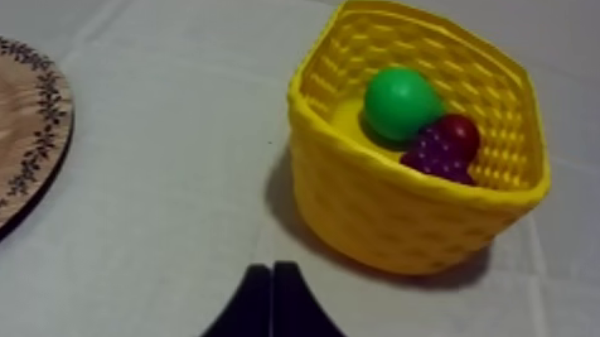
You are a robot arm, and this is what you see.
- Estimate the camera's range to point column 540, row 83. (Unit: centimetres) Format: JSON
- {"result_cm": 60.6}
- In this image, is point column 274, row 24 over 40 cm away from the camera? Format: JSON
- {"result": true}
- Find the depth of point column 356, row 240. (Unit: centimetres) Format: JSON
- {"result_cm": 31.2}
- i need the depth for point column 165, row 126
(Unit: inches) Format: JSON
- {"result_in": 15.6}
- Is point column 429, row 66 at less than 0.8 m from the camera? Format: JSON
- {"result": true}
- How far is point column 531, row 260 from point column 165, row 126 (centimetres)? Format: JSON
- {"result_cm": 32.6}
